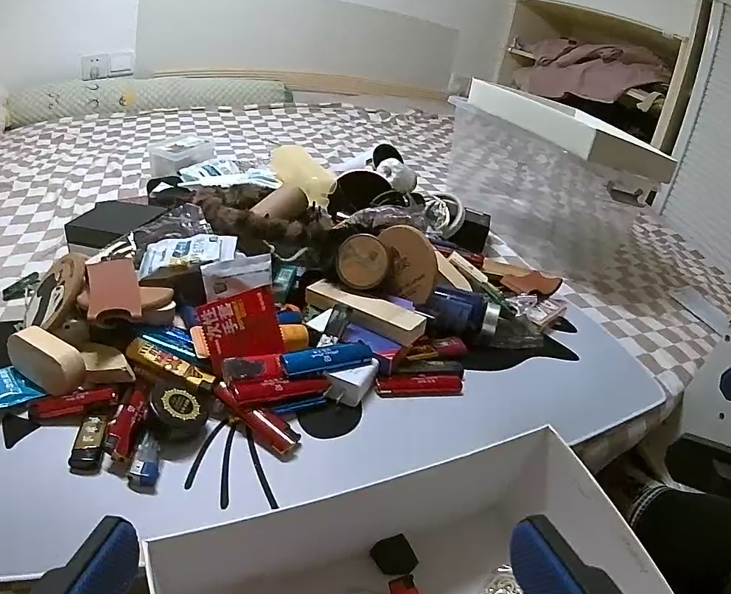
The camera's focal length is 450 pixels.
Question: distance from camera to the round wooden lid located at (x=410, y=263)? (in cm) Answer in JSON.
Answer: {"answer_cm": 42.4}

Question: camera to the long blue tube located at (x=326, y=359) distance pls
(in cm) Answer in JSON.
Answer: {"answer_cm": 34.1}

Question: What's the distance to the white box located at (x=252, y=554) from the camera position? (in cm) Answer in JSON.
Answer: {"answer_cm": 23.1}

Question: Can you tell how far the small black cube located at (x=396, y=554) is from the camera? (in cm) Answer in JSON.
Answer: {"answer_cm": 28.3}

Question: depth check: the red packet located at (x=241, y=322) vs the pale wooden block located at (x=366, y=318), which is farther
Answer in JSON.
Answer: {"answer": "pale wooden block"}

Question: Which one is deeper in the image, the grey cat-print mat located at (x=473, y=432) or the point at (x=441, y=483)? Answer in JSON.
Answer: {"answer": "grey cat-print mat located at (x=473, y=432)"}

